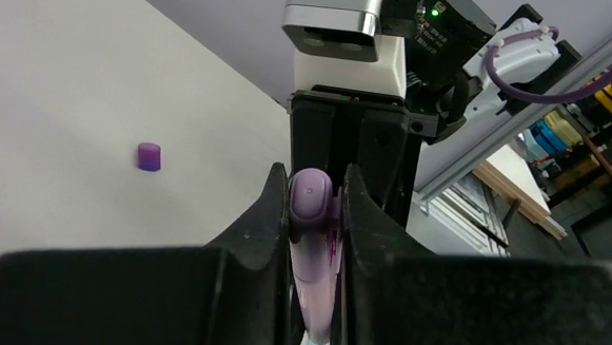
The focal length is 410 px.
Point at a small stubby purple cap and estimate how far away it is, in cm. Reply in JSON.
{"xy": [149, 156], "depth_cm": 48.5}
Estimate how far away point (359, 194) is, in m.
0.11
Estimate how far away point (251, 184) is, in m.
0.59
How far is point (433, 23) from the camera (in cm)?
24.6
